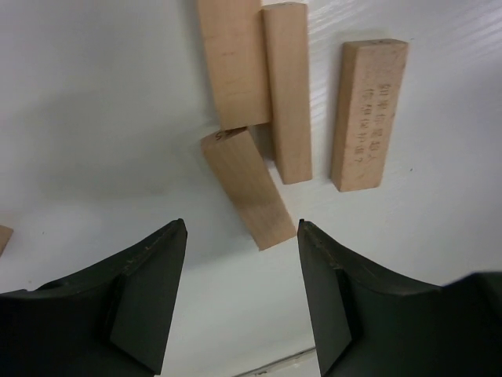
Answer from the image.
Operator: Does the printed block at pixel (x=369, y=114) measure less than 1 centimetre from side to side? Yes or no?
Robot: no
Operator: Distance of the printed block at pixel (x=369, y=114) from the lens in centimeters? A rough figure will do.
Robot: 15 centimetres
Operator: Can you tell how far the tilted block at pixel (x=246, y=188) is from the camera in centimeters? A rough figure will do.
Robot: 16 centimetres
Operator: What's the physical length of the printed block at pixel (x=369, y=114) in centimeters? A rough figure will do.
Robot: 7 centimetres
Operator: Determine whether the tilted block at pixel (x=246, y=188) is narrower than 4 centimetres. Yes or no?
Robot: yes
